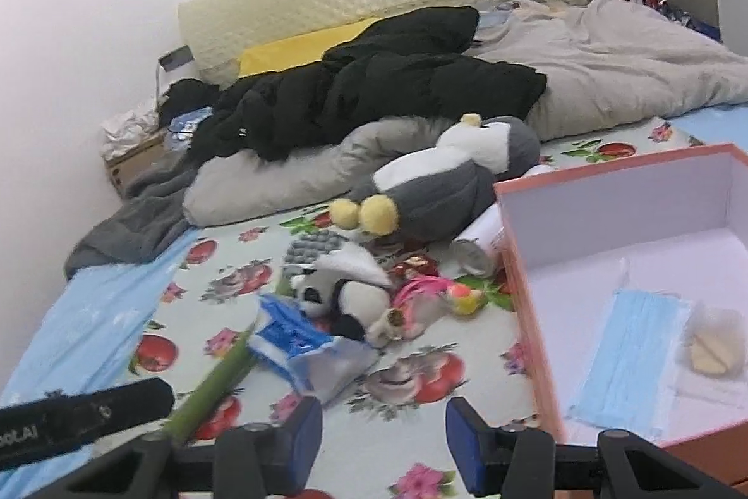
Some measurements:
In image coordinates where x increases rightward, what sign, positive or negative, does the horizontal displacement from the blue mask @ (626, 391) to the panda plush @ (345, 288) have?
Answer: Negative.
If the image were rotated by four quarter turns, would the blue mask sit on the right or left?
Answer: Right.
In top-left-origin pixel coordinates, would checking whether the y of the panda plush exceeds the y of the blue mask return true?
Answer: No.
